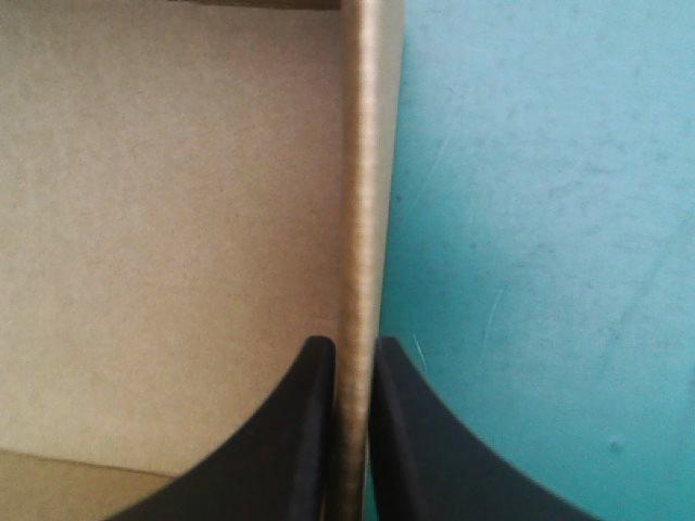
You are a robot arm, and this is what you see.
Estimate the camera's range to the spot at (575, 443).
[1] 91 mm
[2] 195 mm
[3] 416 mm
[2]
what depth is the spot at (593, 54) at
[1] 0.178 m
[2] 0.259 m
[1]
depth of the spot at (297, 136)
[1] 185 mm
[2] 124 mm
[1]
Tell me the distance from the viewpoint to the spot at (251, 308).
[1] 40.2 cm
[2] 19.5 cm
[2]
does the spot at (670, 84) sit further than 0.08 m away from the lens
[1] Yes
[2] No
[1]
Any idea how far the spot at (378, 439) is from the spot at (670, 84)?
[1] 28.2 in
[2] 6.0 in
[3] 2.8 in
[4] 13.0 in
[2]
